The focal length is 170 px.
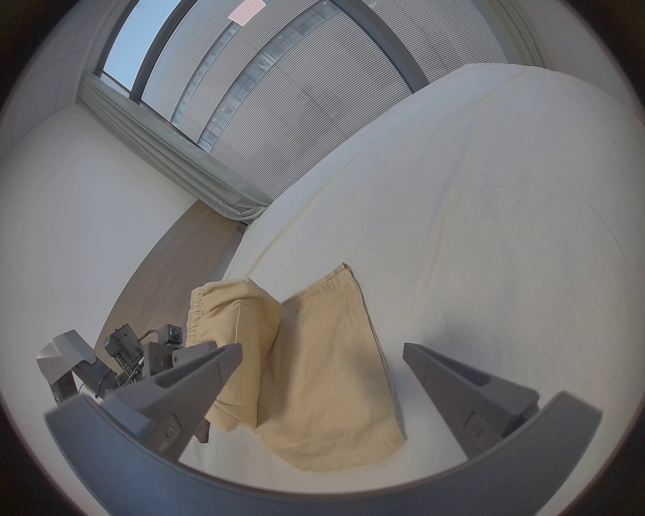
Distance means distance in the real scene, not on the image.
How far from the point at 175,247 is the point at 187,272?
186 mm

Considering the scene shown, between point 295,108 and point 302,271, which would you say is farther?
point 295,108

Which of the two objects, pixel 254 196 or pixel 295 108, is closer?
pixel 295 108

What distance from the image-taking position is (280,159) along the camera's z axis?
1.13 m

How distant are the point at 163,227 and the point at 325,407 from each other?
4.365 feet

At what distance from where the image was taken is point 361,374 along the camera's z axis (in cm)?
17.4

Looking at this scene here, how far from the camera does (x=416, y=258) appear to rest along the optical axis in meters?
0.21

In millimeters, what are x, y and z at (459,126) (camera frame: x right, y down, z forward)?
(313, -300, 266)

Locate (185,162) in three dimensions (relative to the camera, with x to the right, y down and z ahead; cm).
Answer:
(-96.5, -67.8, 93.6)

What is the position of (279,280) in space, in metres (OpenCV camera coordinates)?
(-0.108, 0.057, 0.441)

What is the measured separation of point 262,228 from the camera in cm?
92.1

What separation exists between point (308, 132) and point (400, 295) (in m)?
1.23

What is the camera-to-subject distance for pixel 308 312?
0.29 meters

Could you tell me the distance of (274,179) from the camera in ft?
4.02

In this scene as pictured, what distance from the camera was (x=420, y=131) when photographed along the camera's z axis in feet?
1.21

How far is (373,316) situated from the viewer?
8.18 inches

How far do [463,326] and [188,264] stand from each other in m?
1.25

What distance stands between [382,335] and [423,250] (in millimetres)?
118

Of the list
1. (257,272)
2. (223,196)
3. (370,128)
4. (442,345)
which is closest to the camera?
(442,345)

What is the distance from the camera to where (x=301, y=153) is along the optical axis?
3.643 ft

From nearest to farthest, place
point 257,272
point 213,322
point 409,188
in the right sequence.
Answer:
point 213,322, point 409,188, point 257,272

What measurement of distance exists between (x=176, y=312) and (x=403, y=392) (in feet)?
3.60

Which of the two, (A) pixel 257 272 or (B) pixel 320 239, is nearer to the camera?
(B) pixel 320 239
